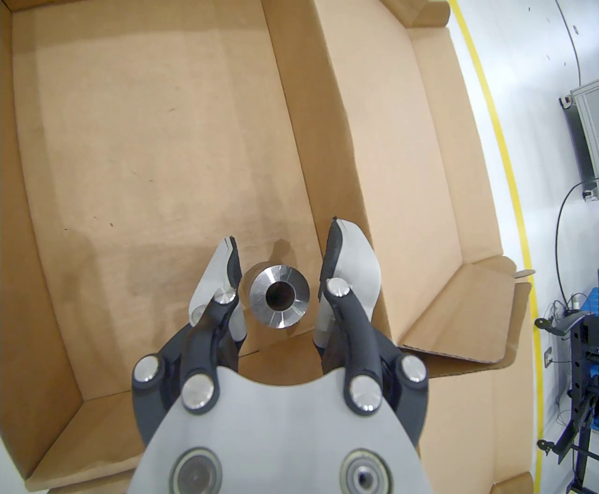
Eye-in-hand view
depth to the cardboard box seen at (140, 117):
163 millimeters
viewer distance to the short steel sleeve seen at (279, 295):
142 millimeters
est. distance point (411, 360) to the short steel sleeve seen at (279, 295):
87 millimeters
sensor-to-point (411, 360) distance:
70 millimeters
